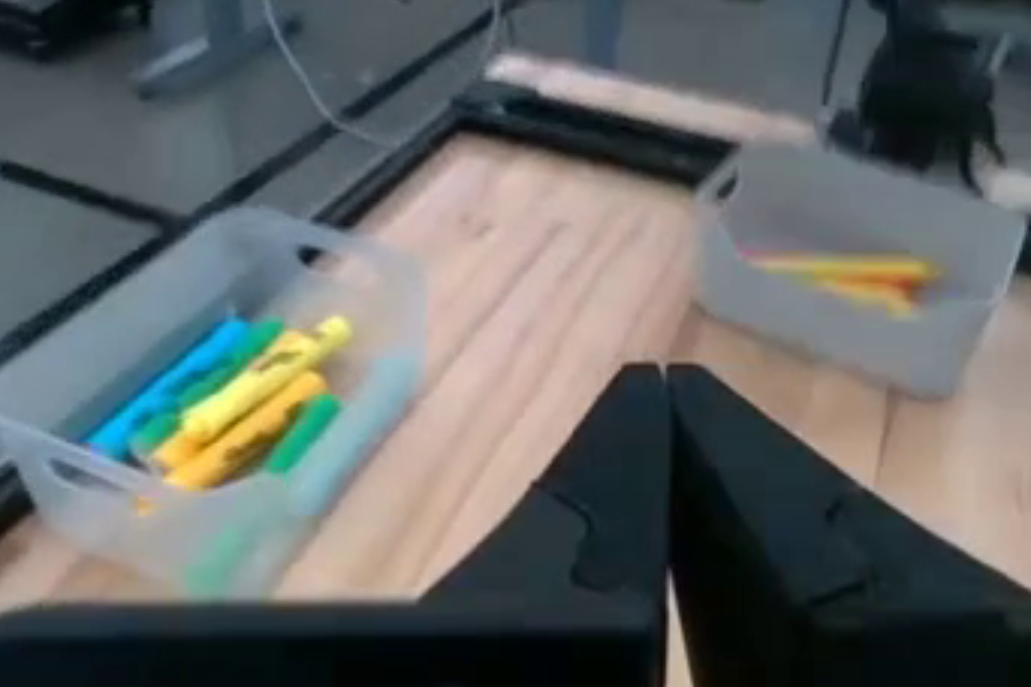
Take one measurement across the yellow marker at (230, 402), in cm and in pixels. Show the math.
Physical size ≈ 13.0 cm
Edge pixels: (155, 458), (342, 320)
Size in pixels = sqrt((342 - 155)^2 + (458 - 320)^2) = 232 px
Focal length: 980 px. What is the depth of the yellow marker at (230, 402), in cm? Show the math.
Depth = focal length * physical size / size in pixels = 980 * 13.0 / 232 = 54.9 cm
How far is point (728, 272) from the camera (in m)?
0.630
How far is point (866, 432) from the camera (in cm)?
58.2
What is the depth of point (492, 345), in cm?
62.3
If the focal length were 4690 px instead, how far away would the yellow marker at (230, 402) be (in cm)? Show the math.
Depth = focal length * physical size / size in pixels = 4690 * 13.0 / 232 = 262.8 cm
